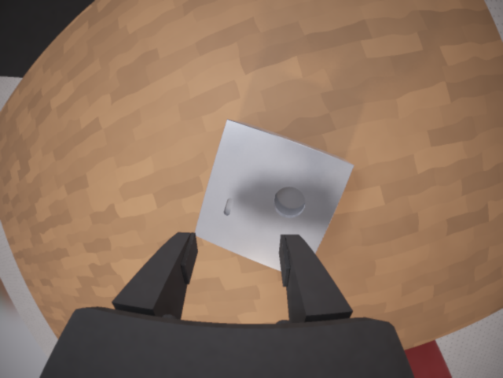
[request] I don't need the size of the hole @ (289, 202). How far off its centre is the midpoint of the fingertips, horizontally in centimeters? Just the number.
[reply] 3
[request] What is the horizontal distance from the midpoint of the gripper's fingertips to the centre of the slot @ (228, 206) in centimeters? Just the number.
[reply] 2
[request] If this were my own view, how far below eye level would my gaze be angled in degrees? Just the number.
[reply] 72
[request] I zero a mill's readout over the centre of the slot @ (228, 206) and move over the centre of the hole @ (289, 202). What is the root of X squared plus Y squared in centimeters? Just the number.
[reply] 4
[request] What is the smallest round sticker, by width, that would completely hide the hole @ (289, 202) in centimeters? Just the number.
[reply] 2
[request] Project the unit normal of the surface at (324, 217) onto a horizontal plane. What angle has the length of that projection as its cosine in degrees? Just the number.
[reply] 90
